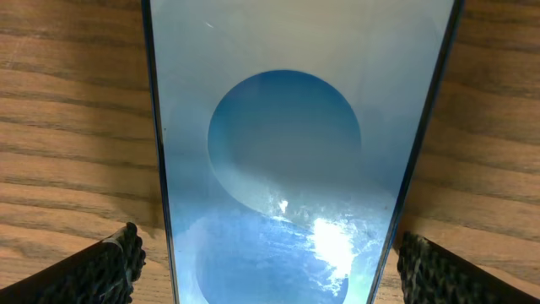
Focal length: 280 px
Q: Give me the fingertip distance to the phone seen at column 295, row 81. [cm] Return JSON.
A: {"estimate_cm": 5.8}
